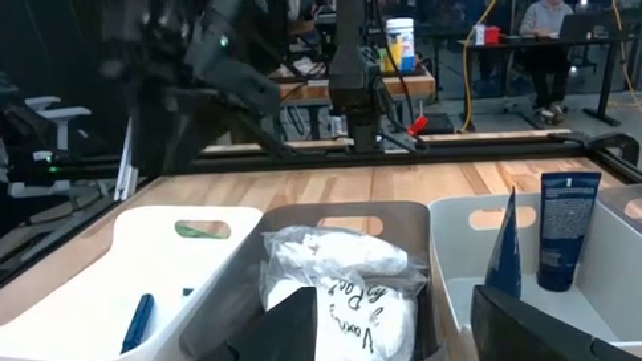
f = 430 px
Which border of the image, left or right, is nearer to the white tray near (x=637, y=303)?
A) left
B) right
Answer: B
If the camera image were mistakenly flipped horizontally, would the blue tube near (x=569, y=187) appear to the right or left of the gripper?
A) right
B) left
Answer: B
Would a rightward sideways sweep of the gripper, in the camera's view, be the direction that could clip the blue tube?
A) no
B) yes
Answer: B
